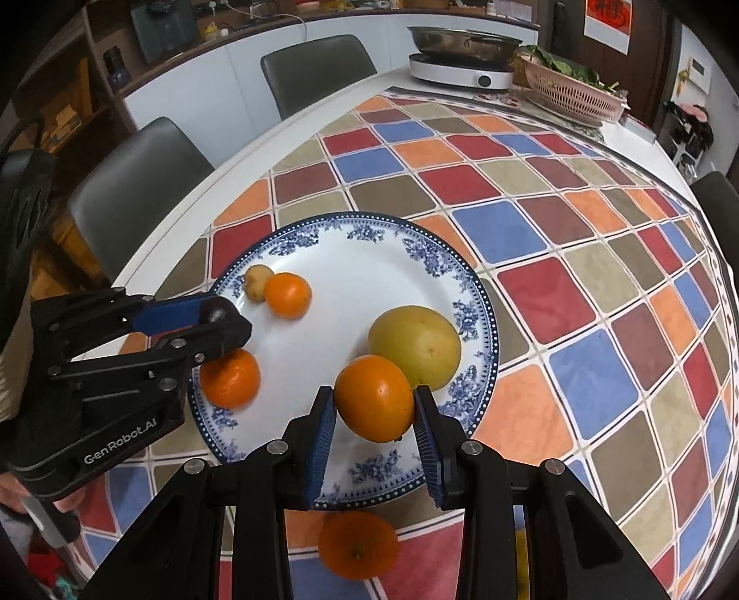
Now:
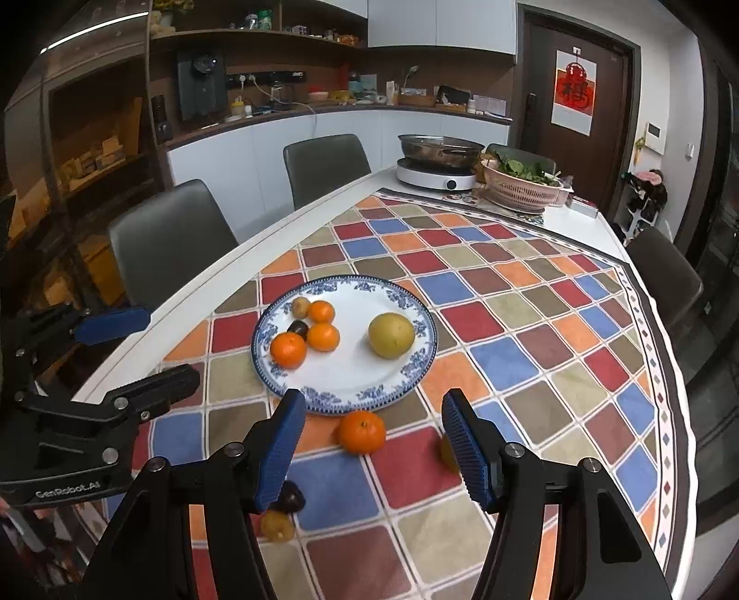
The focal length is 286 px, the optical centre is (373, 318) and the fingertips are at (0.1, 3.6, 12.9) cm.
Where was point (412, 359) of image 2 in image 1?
[452, 393]
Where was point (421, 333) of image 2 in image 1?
[469, 332]
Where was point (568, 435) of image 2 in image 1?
[652, 497]
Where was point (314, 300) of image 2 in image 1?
[279, 269]
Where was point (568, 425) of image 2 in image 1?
[656, 483]
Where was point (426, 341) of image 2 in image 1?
[478, 351]
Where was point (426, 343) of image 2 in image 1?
[478, 356]
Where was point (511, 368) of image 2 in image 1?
[602, 390]
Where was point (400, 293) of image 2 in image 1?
[428, 243]
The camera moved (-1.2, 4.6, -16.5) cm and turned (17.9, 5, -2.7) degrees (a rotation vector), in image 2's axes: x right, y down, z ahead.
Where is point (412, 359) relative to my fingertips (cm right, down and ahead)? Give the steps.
Match in image 1: (452, 393)
Lens distortion: small
Corrected for the turn = (452, 393) rotated by (-17.9, -5, 2.7) degrees = (429, 502)
Disparity in y = 502 − 359 = 143 px
Pixels from centre = 502 − 318 = 184 px
Depth = (focal length × move down − pixels from centre × move ahead) ÷ disparity = (286 × 4.6 − 184 × (-16.5)) ÷ 143 = (1315.6 − (-3036)) ÷ 143 = 4351.6 ÷ 143 = 30.4 cm
Right of the camera = (x − centre x) × depth ÷ focal length = (412 − 373) × 30.4 ÷ 286 = 4.1 cm
Down from the camera = (y − centre y) × depth ÷ focal length = (359 − 318) × 30.4 ÷ 286 = 4.4 cm
From the fingertips = (right, down, depth) − fingertips = (4.1, 4.4, 30.4) − (0.1, 3.6, 12.9) = (4.0, 0.8, 17.5) cm
Between the fingers? no
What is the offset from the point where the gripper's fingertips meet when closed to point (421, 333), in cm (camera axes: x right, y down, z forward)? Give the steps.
Match in image 1: (469, 332)
Lens distortion: small
Corrected for the turn = (469, 332) rotated by (-17.9, -5, 2.7) degrees = (444, 429)
Disparity in y = 429 − 333 = 96 px
Pixels from centre = 429 − 318 = 111 px
Depth = (focal length × move down − pixels from centre × move ahead) ÷ disparity = (286 × 4.6 − 111 × (-16.5)) ÷ 96 = (1315.6 − (-1831.5)) ÷ 96 = 3147.1 ÷ 96 = 32.8 cm
Right of the camera = (x − centre x) × depth ÷ focal length = (421 − 373) × 32.8 ÷ 286 = 5.5 cm
Down from the camera = (y − centre y) × depth ÷ focal length = (333 − 318) × 32.8 ÷ 286 = 1.7 cm
From the fingertips = (right, down, depth) − fingertips = (5.5, 1.7, 32.8) − (0.1, 3.6, 12.9) = (5.4, -1.9, 19.9) cm
Between the fingers? no
